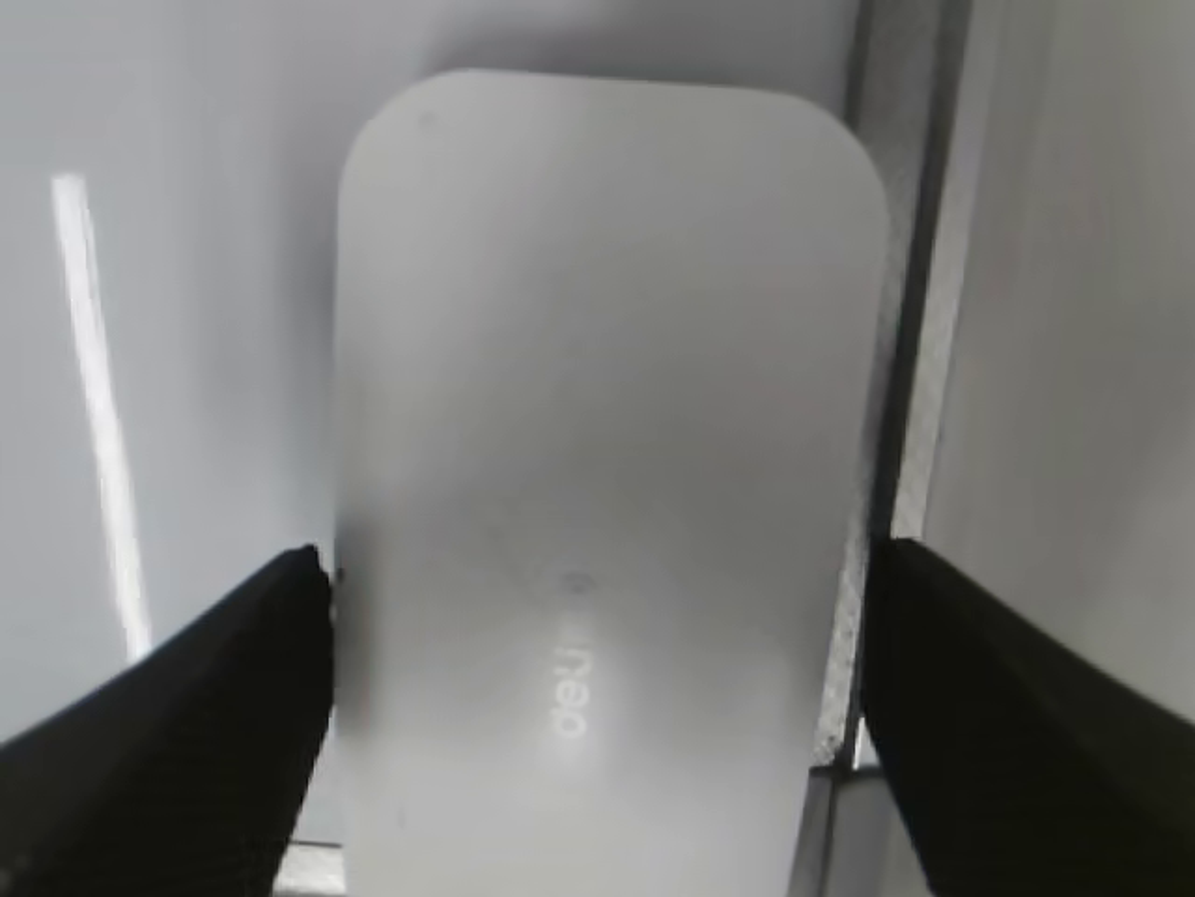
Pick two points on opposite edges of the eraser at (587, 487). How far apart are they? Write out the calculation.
Physical span ~ 6.4 cm
Opposite edges: (340, 481), (856, 495)
Span in pixels = sqrt((856 - 340)**2 + (495 - 481)**2) = 516 px
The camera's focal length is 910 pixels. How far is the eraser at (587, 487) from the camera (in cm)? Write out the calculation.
Distance from the camera = focal length * physical span / span in pixels = 910 * 6.4 / 516 = 11.3 cm
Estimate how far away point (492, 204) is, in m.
0.105
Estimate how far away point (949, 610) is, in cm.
9.8
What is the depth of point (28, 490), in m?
0.160
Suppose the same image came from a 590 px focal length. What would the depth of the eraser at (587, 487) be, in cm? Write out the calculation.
Distance from the camera = focal length * physical span / span in pixels = 590 * 6.4 / 516 = 7.3 cm
